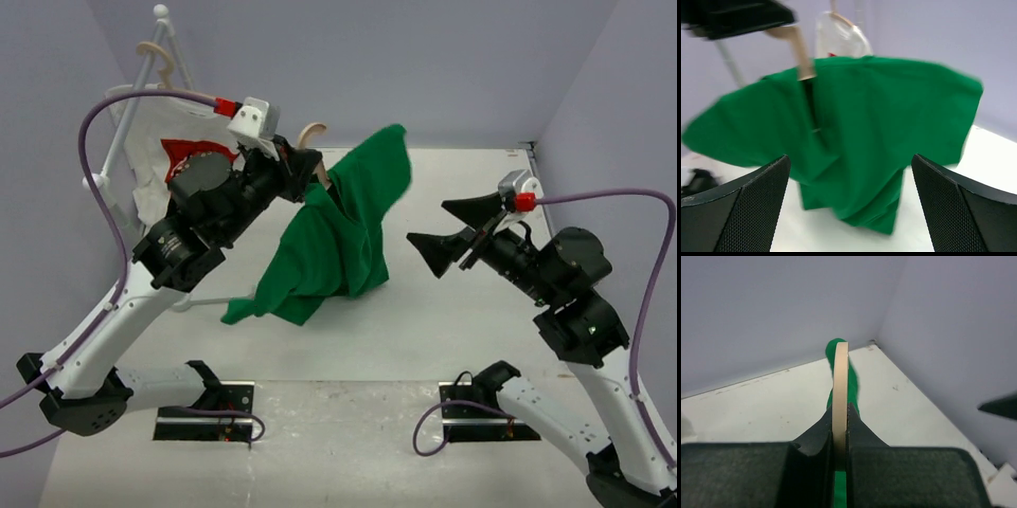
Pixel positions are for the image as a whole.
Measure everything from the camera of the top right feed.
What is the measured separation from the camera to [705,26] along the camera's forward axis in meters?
0.209

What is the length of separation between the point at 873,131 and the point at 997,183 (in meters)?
0.458

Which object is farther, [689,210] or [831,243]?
[831,243]

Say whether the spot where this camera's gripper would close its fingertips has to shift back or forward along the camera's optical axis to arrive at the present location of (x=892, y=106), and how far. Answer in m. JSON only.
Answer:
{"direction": "forward", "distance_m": 0.115}

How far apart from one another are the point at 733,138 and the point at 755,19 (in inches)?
5.78

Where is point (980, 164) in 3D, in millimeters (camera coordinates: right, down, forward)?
(367, 101, 587)

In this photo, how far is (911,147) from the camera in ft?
0.959

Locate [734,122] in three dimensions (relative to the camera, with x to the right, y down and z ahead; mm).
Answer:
(-148, -8, 256)

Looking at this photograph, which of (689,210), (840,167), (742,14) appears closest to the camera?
(689,210)

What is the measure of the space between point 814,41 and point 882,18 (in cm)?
31.6

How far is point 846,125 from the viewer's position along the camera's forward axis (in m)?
0.282

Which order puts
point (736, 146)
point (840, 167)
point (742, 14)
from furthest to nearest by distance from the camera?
1. point (840, 167)
2. point (736, 146)
3. point (742, 14)

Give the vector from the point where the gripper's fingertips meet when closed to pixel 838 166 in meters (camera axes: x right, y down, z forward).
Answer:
(-0.021, 0.041, 0.177)

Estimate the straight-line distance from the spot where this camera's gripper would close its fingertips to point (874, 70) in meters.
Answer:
0.134

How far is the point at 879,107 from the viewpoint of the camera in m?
0.268

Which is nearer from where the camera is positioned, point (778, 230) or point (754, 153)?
point (754, 153)

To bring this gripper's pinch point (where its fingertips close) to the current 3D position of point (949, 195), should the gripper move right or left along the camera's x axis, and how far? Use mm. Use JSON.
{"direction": "right", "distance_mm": 45}

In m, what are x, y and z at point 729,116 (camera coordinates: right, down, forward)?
(-0.151, -0.015, 0.252)

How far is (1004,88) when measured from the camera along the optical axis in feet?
1.950

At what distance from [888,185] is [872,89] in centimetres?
18.1

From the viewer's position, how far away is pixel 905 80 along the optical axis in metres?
0.250

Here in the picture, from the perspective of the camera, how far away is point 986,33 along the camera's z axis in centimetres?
54.8

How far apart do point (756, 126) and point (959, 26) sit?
2.001ft

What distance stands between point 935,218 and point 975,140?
2.090 feet

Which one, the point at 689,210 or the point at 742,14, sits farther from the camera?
the point at 742,14

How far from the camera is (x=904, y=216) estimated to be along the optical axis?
1.689 feet

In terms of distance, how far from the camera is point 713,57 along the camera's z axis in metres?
0.669
